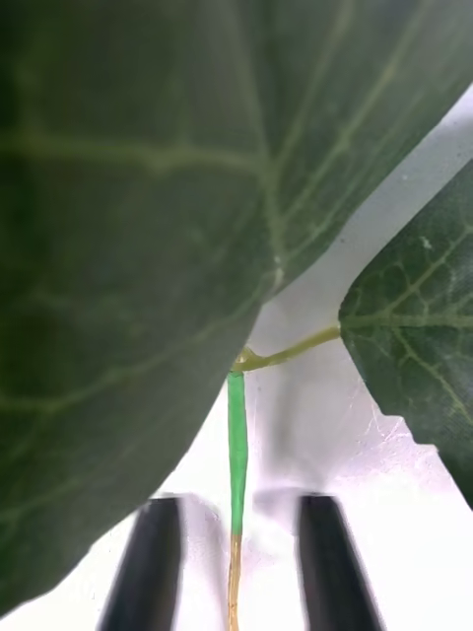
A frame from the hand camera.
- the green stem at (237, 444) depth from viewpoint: 9.7 cm
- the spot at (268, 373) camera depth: 9.2 cm
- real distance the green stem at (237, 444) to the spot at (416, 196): 6.9 cm
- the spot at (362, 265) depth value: 8.3 cm
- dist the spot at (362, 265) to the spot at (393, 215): 1.2 cm
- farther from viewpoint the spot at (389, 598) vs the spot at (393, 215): the spot at (389, 598)
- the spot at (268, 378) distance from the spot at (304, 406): 1.1 cm
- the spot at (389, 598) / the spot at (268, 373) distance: 7.5 cm
